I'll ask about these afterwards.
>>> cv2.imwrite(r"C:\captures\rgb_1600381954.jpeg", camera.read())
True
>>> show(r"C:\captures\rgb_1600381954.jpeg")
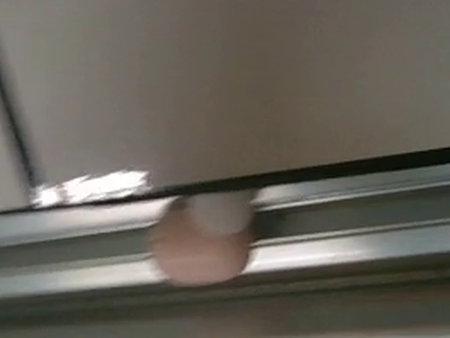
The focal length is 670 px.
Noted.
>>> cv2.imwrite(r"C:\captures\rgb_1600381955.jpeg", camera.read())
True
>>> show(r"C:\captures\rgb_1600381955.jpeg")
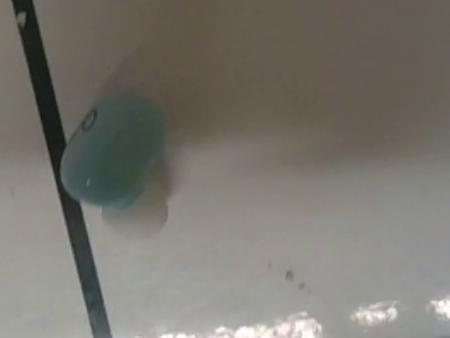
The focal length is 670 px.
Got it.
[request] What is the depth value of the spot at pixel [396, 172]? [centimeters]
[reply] 12.9 centimeters
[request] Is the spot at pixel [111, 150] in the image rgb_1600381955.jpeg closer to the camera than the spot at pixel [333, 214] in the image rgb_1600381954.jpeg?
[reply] Yes
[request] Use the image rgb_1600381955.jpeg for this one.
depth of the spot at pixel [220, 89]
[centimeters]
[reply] 12.4 centimeters
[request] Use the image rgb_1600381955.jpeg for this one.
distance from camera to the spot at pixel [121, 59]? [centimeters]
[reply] 12.2 centimeters
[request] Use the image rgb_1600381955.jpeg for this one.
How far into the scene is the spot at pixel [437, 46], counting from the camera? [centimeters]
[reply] 12.3 centimeters
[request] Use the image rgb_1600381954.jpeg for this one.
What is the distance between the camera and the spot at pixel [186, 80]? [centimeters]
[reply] 11.2 centimeters
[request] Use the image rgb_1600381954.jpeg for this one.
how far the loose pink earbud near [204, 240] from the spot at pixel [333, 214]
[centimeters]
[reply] 2.7 centimeters
